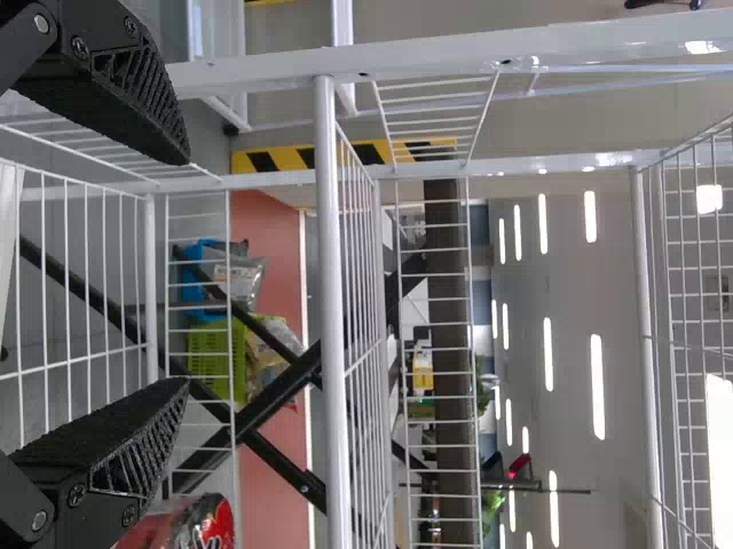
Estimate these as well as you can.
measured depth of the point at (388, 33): 60 inches
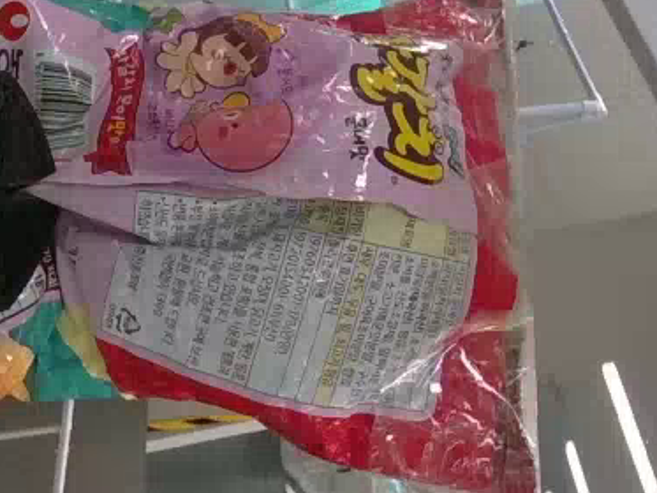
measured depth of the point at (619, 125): 59 inches
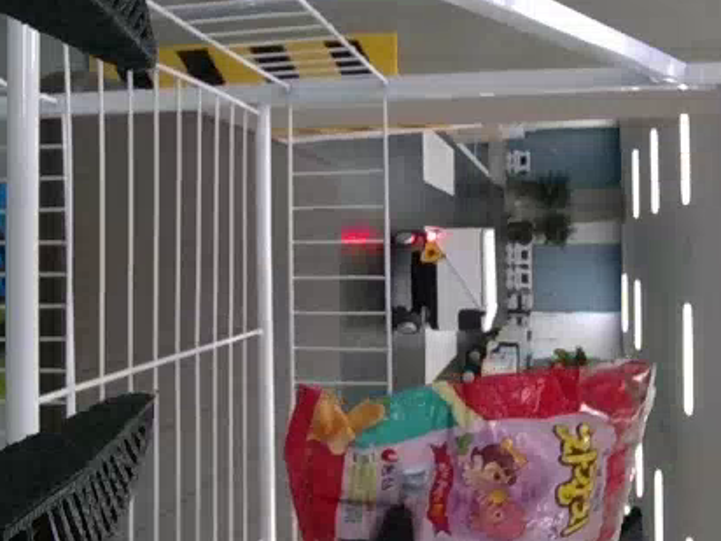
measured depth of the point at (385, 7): 61 inches
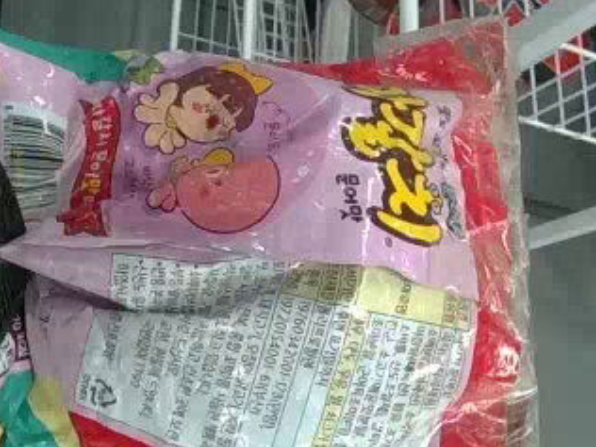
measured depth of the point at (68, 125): 8 inches
